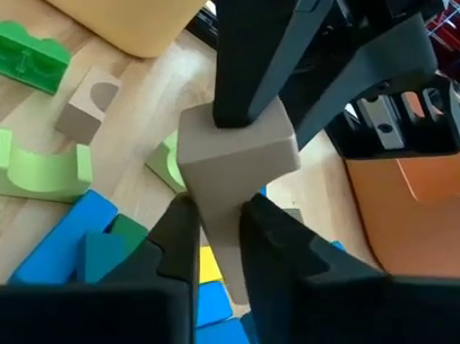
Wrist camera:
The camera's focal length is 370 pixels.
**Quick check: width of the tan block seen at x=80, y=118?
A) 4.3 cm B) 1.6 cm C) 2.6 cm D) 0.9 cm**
C

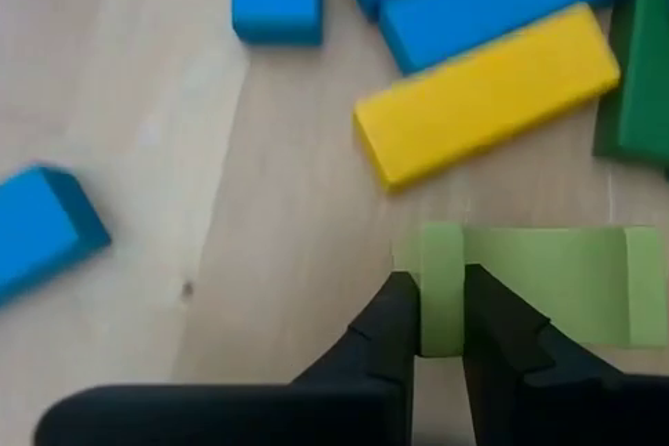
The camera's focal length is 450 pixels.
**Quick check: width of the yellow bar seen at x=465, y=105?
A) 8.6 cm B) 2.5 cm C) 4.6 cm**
B

